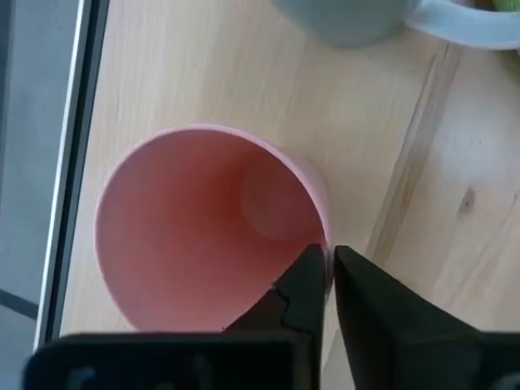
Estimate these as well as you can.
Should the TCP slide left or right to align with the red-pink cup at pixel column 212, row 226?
left
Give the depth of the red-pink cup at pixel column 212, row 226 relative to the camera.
17.5 cm
